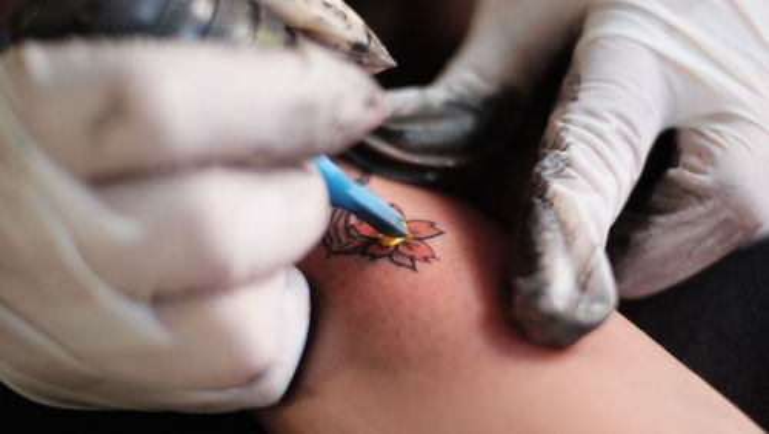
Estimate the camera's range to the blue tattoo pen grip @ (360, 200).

Roughly 20 cm

